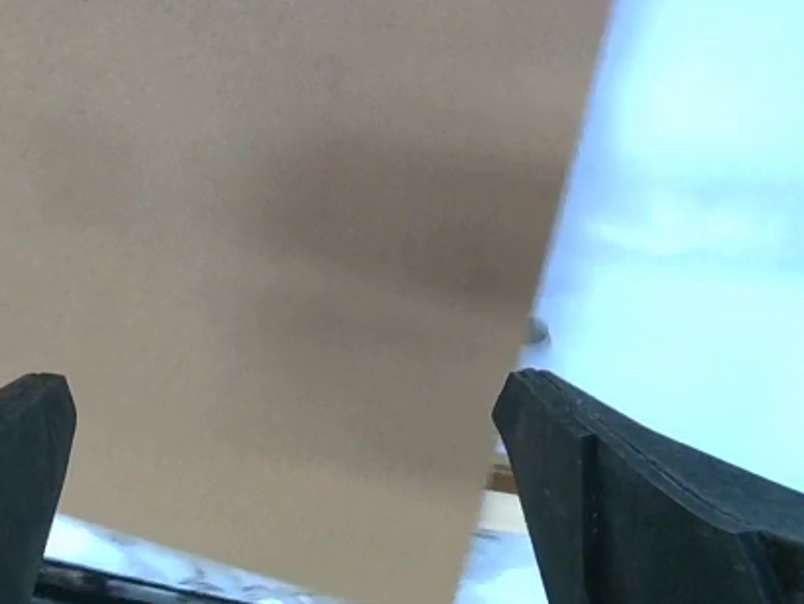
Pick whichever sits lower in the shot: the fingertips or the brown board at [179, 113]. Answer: the fingertips
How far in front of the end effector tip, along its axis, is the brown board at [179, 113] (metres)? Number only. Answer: 0.092
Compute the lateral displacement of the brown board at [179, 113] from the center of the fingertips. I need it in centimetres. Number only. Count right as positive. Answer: -3.1
